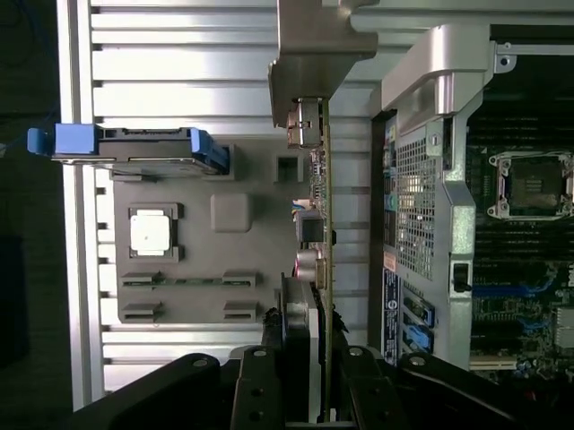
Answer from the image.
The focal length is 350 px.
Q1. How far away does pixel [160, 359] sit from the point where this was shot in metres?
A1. roughly 0.410 meters

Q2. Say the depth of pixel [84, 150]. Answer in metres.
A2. roughly 0.237 meters

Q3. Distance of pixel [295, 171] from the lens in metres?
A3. roughly 0.367 meters

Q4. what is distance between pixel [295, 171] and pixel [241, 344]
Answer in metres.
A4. roughly 0.209 meters

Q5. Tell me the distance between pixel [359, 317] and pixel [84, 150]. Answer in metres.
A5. roughly 0.321 meters

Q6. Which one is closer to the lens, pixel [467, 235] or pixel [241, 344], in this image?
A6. pixel [467, 235]

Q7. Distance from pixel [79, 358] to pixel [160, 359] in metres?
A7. roughly 0.095 meters

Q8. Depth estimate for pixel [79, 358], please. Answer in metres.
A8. roughly 0.408 meters

